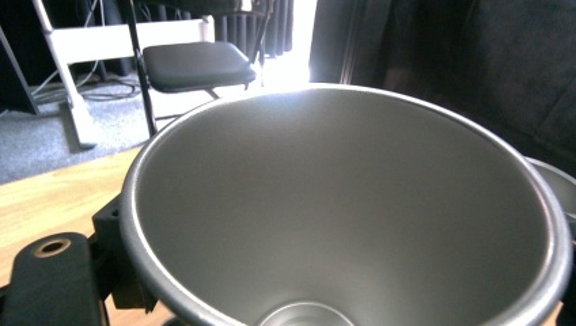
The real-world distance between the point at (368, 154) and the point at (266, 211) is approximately 4.9 centimeters.
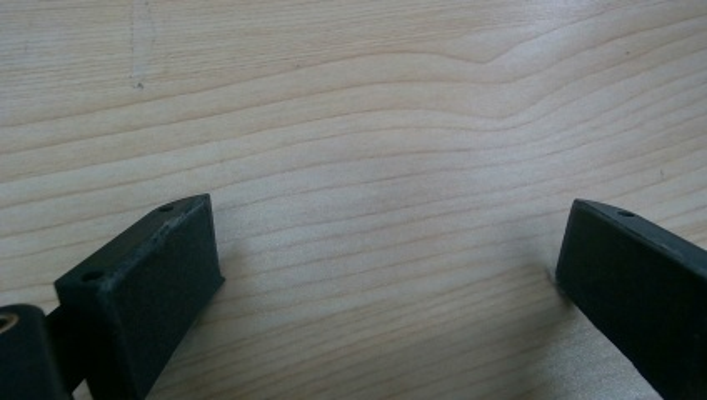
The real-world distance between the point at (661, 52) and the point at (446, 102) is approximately 8.8 centimeters.
